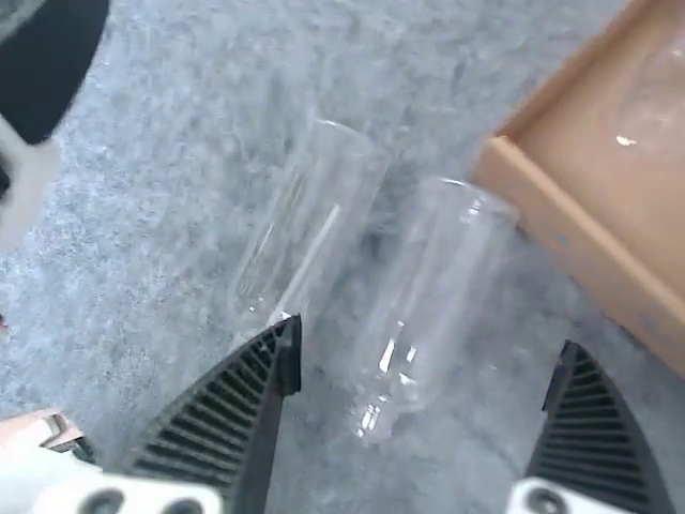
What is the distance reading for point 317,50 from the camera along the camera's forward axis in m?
0.266

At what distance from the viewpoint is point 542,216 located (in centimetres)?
20.0

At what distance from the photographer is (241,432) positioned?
93mm

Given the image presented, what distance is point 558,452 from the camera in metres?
0.088

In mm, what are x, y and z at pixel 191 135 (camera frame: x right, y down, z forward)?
(-89, -68, 266)

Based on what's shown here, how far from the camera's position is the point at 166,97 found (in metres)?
0.273

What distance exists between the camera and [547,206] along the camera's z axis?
0.188 meters

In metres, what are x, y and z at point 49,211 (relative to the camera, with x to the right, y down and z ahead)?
(-0.169, -0.026, 0.269)

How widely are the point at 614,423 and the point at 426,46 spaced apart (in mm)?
223

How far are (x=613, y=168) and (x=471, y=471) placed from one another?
0.520 feet

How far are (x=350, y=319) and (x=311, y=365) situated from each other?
2.9 centimetres

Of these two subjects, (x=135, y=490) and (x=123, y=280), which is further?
(x=123, y=280)

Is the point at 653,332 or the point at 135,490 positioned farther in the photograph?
the point at 653,332

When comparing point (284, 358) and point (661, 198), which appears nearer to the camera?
point (284, 358)

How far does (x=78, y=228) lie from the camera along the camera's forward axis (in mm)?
265

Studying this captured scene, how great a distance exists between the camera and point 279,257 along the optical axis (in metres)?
0.246

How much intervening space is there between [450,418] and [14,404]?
22.2 cm
